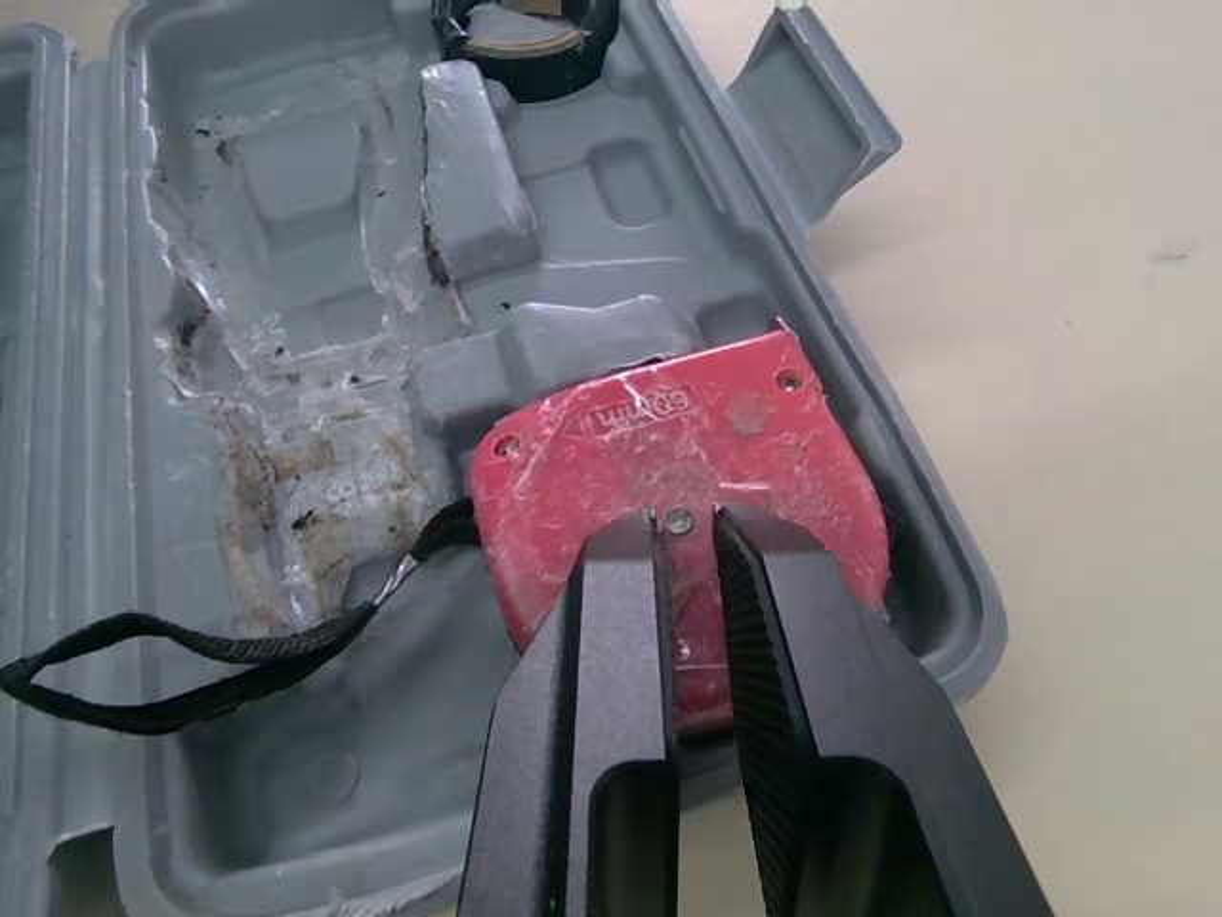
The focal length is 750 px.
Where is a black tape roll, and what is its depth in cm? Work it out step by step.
Location: (541, 71)
Edges: (443, 51), (606, 51)
Size in the image = 606 - 443 = 163 px
True size ~ 3.8 cm
Depth = focal length * true size / size in the image = 750 * 3.8 / 163 = 17.5 cm
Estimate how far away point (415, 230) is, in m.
0.17
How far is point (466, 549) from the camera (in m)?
0.13
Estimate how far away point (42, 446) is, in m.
0.13
